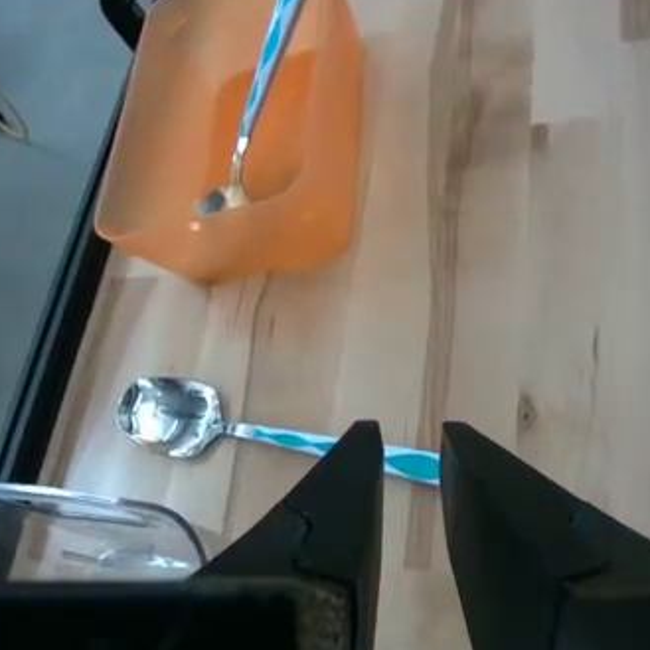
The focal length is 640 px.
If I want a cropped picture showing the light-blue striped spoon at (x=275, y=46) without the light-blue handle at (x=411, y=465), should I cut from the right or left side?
right
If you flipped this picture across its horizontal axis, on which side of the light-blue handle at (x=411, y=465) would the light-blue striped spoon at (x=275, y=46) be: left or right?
left
